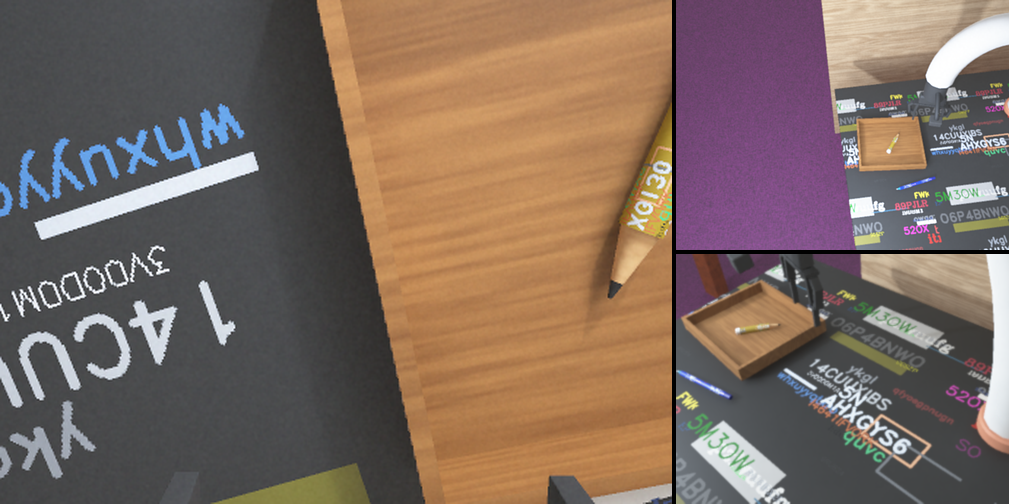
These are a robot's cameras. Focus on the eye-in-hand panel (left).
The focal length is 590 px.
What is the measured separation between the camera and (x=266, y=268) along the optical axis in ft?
0.639

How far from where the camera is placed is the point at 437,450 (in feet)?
0.680

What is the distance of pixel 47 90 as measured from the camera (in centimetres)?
18.0

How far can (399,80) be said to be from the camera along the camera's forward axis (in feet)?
0.583

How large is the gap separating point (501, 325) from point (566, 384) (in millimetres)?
31

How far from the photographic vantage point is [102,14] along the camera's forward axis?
17.5cm

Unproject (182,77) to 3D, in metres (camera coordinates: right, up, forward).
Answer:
(-0.048, 0.055, 0.180)

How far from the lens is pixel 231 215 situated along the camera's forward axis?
0.625 feet

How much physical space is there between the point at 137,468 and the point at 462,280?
13.1 cm

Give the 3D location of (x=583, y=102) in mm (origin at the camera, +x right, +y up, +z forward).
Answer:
(76, 46, 180)

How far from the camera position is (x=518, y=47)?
6.92 inches

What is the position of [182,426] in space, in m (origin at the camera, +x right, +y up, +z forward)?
(-0.053, -0.060, 0.208)

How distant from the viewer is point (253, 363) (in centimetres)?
20.3

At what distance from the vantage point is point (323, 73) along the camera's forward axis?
18.0cm
